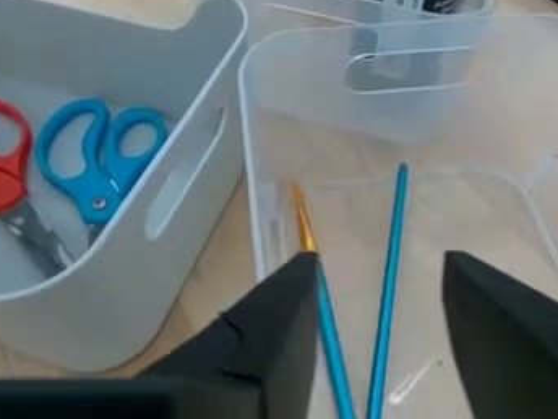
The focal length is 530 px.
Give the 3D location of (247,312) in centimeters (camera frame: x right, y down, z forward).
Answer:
(-0.4, 1.5, 7.8)

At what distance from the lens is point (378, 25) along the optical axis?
0.200 metres

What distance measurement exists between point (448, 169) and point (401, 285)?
68 millimetres

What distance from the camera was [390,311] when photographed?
0.208 meters

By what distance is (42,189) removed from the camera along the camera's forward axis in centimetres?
25.0

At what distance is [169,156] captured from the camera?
161 millimetres

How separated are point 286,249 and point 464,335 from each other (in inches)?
5.54

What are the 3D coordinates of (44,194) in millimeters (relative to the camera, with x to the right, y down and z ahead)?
(-105, -7, 248)

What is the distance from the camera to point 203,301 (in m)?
0.216

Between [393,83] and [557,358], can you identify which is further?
[393,83]

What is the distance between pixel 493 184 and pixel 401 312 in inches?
3.28

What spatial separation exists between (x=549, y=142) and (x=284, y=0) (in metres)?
0.154

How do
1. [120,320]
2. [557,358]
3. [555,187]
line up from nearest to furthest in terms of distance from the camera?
1. [557,358]
2. [120,320]
3. [555,187]

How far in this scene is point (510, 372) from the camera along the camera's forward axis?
7.3 cm

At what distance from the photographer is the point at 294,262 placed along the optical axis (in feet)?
0.330

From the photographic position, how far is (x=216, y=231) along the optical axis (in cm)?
23.4

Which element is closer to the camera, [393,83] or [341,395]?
[341,395]

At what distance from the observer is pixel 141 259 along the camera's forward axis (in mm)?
166

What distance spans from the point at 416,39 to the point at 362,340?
11.8cm

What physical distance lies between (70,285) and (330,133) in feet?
0.523

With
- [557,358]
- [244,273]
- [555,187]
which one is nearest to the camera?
[557,358]

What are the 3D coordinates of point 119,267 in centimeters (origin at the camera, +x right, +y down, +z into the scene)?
(-4.5, 1.6, 15.4)

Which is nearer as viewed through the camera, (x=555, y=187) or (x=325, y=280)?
(x=325, y=280)
